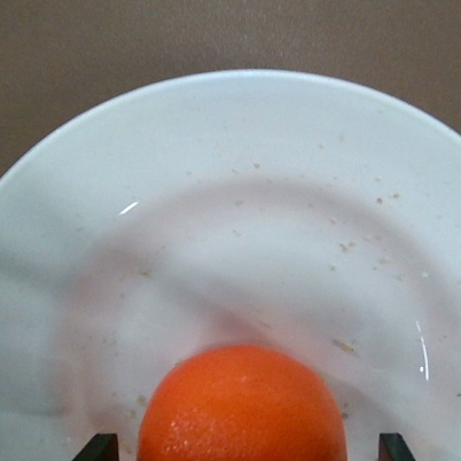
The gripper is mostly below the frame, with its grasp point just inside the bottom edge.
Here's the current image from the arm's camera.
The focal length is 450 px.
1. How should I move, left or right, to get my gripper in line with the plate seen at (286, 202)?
right
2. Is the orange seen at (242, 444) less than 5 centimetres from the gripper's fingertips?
yes
